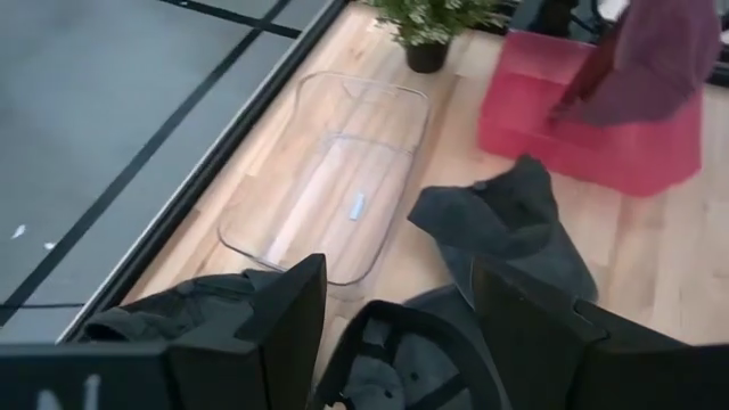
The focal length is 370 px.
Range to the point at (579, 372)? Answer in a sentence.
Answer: Along the camera's viewing axis, the point at (579, 372) is 2.4 inches out.
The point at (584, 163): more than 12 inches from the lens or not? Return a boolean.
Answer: true
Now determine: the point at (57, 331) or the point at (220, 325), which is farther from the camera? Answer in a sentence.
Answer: Of the point at (57, 331) and the point at (220, 325), the more distant from the viewpoint is the point at (57, 331).
